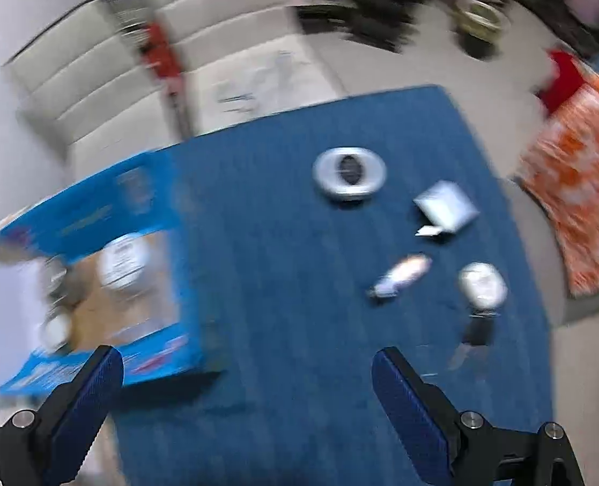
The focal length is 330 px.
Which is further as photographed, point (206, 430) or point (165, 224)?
point (165, 224)

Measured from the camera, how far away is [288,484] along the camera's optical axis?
0.311 metres

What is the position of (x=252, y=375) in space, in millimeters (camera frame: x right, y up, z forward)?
(-51, -155, 360)

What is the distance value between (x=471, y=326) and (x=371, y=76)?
1358 mm

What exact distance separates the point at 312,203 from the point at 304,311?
0.136m

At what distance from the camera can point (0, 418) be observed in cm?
35.2

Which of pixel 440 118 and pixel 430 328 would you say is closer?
pixel 430 328

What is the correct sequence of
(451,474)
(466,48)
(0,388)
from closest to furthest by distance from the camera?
(451,474)
(0,388)
(466,48)

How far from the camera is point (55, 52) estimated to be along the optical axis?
2.188 ft

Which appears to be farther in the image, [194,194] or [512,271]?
[194,194]

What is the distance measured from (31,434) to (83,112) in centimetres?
116.2

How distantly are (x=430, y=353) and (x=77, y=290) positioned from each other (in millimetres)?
474

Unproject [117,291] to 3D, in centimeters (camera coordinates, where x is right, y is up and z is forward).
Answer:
(-24.8, -6.6, 39.9)

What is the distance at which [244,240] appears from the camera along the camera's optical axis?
0.415 m

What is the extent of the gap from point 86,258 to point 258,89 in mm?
678

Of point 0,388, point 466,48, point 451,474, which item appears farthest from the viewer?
point 466,48

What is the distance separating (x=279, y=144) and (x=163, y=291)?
257mm

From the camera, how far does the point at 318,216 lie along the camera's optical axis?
0.415 m

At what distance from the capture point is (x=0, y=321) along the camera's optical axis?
31.5 centimetres

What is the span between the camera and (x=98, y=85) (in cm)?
83.2

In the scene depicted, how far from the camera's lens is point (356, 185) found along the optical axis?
0.397m

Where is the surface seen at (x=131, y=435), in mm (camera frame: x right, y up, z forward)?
(-215, -259, 343)

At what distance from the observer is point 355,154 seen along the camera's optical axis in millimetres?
411
